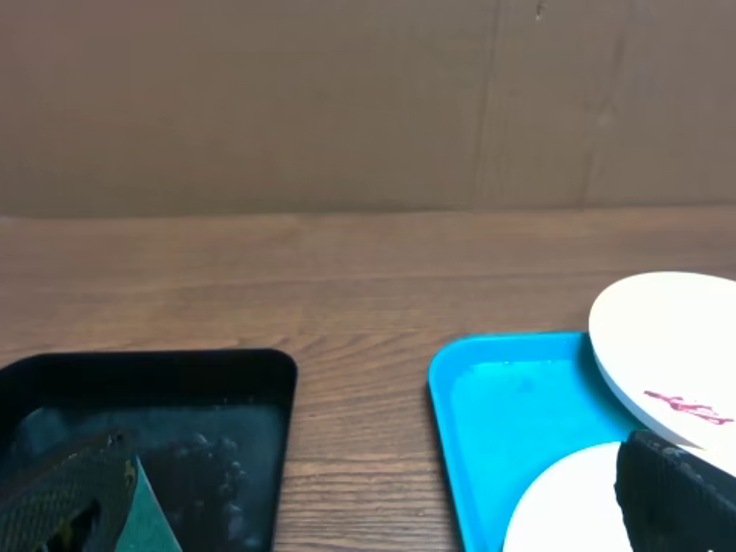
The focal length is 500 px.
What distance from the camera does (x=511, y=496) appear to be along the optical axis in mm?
270

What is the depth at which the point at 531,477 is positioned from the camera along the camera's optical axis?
27.9 centimetres

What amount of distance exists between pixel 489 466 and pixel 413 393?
0.248 ft

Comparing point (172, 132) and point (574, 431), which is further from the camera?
point (172, 132)

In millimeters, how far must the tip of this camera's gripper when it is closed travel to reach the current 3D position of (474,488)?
206

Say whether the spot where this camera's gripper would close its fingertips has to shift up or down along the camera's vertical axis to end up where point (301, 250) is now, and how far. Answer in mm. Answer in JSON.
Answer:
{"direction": "up", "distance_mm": 61}

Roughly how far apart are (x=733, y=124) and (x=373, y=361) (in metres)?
0.534

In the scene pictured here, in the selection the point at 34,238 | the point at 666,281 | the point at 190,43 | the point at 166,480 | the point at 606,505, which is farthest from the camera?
the point at 34,238

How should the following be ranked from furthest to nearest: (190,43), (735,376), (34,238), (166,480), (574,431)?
(34,238)
(190,43)
(735,376)
(574,431)
(166,480)

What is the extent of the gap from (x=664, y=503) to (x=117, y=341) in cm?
40.3

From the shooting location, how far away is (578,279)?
471mm

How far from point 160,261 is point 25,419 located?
223 mm

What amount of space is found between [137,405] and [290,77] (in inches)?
14.61

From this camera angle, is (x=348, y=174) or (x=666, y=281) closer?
(x=666, y=281)

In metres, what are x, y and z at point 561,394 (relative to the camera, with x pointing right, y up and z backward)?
(0.132, -0.081, -0.334)

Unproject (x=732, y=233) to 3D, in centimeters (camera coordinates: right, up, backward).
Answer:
(41.3, 4.8, -55.2)

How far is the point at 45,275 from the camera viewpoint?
492mm

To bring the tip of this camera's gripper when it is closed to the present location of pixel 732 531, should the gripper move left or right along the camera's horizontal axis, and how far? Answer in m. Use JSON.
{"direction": "right", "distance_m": 0.048}

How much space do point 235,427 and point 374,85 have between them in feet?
1.279

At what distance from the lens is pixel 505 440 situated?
30.2 cm

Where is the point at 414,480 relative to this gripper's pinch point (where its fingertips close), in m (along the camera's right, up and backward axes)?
(0.026, -0.083, -0.187)

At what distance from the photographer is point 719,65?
1.774 ft

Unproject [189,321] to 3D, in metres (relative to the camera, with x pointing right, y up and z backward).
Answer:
(-0.150, -0.038, -0.421)

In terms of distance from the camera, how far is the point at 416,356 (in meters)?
0.378

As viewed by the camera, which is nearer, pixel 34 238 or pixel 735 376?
pixel 735 376

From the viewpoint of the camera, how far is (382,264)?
1.649 ft

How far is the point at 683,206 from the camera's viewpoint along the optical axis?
2.056 feet
